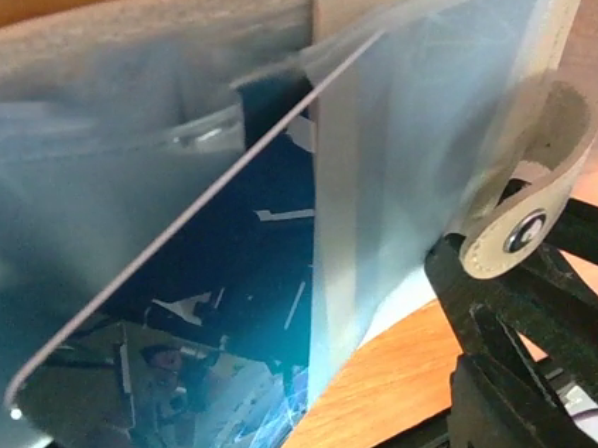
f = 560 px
Taking depth into account, the spot at pixel [300, 201] and the spot at pixel [423, 102] are 2.4 centimeters apart.
Seen from the camera, the spot at pixel [494, 250] lies at a depth of 9.6 centimeters.
The estimated depth of the spot at pixel [530, 270] from the camera is 10.9 centimeters.
As for the spot at pixel [54, 154] and the spot at pixel [284, 236], the farther away is the spot at pixel [284, 236].
